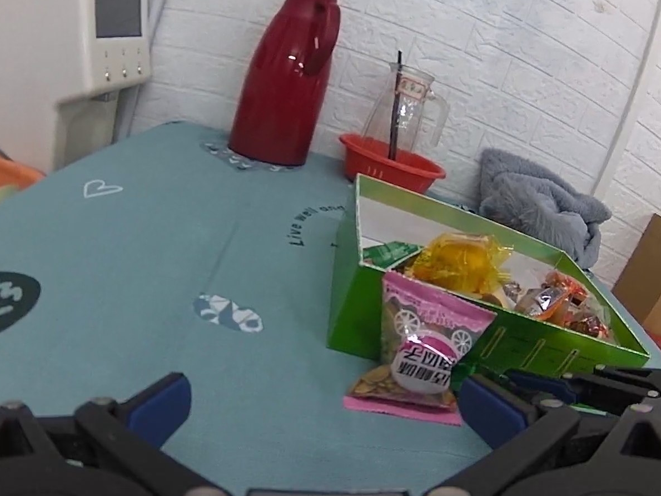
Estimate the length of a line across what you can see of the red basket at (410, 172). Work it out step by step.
Real span ≈ 16.0 cm
Edge pixels: (346, 155), (445, 175)
Apparent span = √((445 - 346)² + (175 - 155)²) = 101 px
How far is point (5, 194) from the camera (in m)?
0.378
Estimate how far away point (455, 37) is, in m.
0.637
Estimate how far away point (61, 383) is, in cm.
18.2
